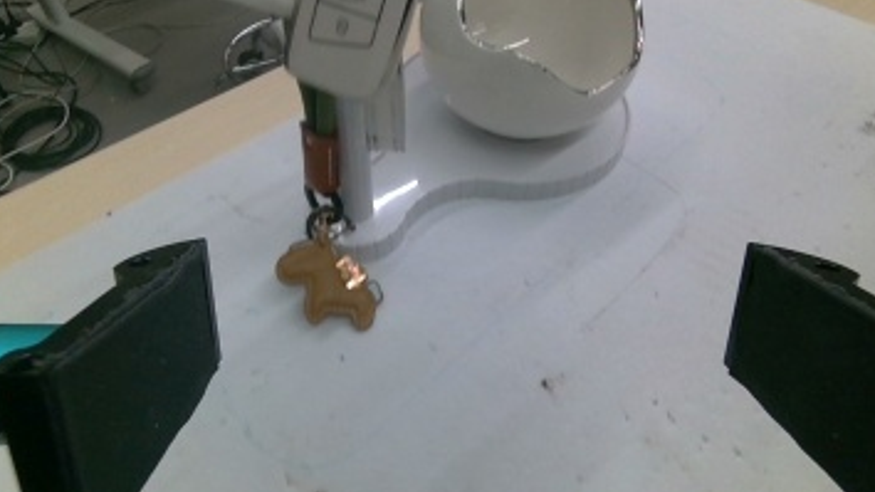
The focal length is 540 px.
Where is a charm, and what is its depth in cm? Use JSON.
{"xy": [327, 280], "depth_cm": 27.6}
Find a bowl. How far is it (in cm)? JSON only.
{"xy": [542, 40], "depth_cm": 36.4}
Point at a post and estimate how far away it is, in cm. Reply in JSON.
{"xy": [352, 179], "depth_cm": 27.9}
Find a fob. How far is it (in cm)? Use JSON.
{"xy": [357, 11], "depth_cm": 18.5}
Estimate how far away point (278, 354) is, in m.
0.265
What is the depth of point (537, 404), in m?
0.252
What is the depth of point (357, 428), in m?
0.242
